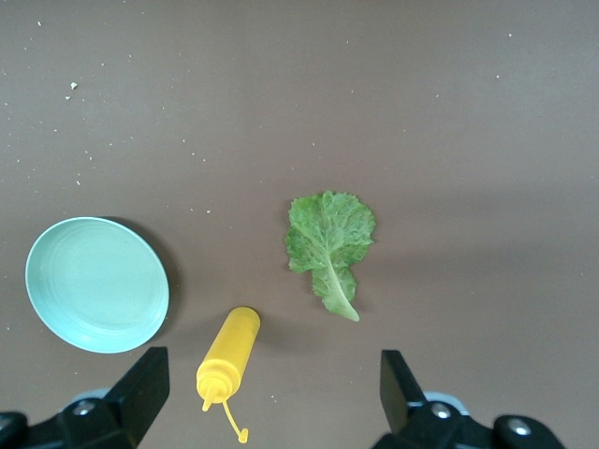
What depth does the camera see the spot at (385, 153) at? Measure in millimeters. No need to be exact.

~451mm.

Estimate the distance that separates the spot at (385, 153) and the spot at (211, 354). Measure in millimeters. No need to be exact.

~310mm.

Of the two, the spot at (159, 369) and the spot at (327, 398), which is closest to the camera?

The spot at (159, 369).

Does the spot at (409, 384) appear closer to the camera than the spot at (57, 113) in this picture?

Yep.

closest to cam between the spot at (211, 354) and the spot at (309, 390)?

The spot at (211, 354).

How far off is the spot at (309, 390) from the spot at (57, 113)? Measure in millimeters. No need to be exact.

~513mm.

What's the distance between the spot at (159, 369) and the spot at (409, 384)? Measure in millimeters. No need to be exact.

~94mm.

